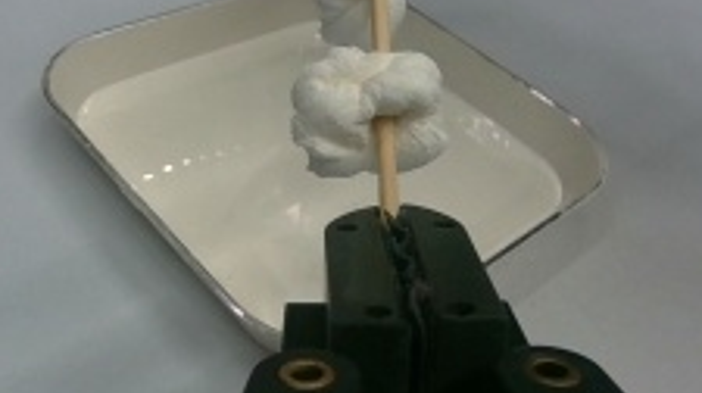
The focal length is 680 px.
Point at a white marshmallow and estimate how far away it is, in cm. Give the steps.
Position in the image: (360, 85)
Opposite edges: (371, 54), (371, 169)
Span in the image = 169 - 54 = 115 px
True span ≈ 2.4 cm
Distance = focal length × true span / span in the image = 680 × 2.4 / 115 = 14.2 cm
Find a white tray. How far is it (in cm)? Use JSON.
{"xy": [166, 88], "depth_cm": 24.9}
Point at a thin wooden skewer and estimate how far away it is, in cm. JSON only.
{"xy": [385, 126], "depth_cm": 13.8}
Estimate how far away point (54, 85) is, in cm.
21.8
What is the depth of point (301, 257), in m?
0.206
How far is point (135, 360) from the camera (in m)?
0.176
